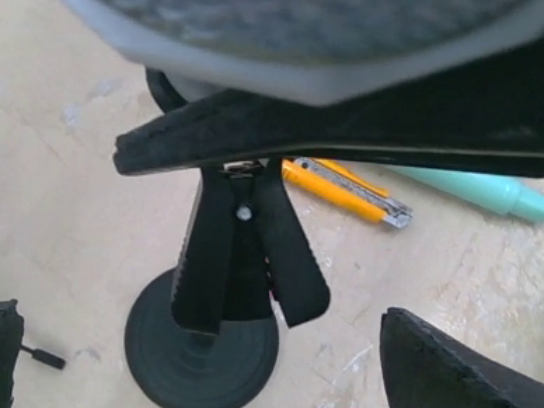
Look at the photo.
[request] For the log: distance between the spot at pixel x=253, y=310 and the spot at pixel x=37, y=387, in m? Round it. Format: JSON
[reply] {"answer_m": 0.31}
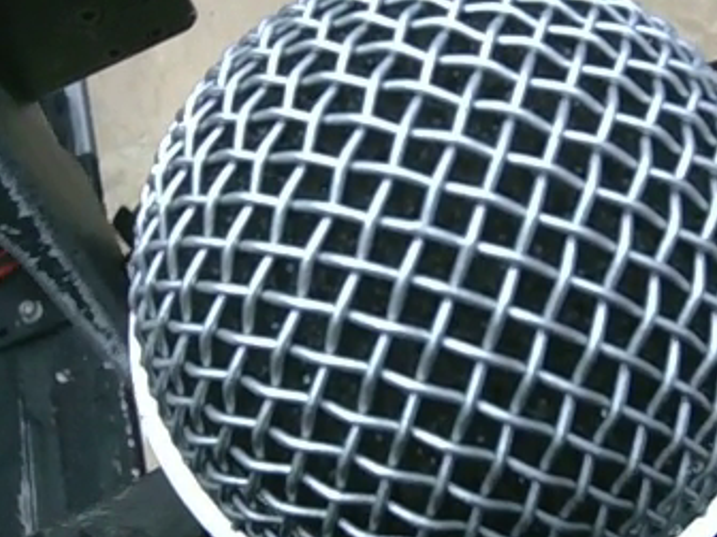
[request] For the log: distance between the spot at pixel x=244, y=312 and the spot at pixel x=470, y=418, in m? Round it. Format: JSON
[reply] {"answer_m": 0.02}
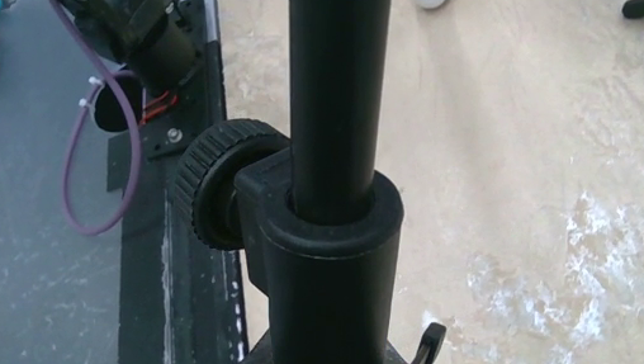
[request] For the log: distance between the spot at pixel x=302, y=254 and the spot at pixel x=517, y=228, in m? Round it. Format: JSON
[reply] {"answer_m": 0.35}
